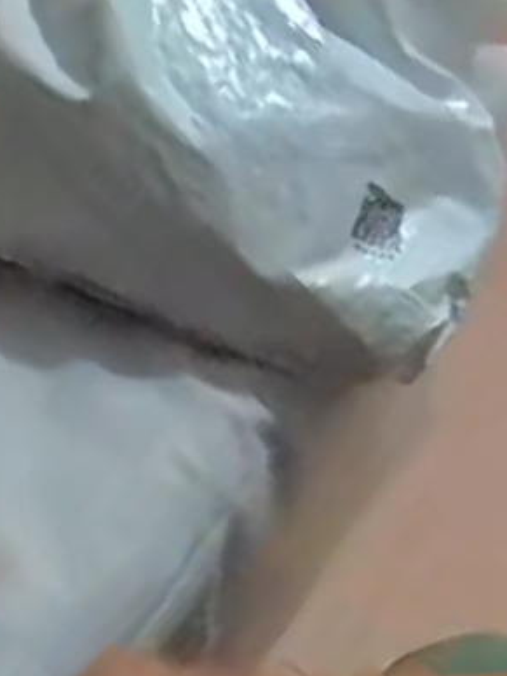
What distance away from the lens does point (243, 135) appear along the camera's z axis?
491 mm

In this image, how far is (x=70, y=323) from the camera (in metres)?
0.51

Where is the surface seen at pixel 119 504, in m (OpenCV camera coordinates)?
(-0.051, 0.064, 0.459)

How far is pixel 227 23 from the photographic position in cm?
50.5

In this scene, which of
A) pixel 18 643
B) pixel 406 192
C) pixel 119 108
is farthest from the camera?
pixel 406 192

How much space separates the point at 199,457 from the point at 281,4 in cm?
20.6

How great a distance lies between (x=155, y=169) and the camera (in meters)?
0.48

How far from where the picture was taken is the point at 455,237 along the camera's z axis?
53.8 centimetres

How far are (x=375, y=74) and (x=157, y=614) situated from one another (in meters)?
0.26

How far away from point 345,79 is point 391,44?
51 mm

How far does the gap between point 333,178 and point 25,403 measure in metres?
0.16

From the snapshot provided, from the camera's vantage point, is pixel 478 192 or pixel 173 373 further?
pixel 478 192

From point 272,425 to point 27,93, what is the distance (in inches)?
6.86

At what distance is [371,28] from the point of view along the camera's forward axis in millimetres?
547

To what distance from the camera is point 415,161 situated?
21.04 inches

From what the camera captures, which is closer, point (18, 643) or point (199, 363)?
point (18, 643)

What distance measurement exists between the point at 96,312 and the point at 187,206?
0.07 metres

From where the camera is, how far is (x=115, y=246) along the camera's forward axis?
1.636ft

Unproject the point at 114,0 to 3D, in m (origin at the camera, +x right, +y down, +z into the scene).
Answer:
(-0.058, -0.140, 0.484)

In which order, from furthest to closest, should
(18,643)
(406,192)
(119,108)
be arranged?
1. (406,192)
2. (119,108)
3. (18,643)

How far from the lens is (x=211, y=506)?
1.544 ft

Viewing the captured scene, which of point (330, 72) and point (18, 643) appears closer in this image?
point (18, 643)

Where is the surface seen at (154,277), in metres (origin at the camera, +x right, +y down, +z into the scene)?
(-0.042, -0.026, 0.502)
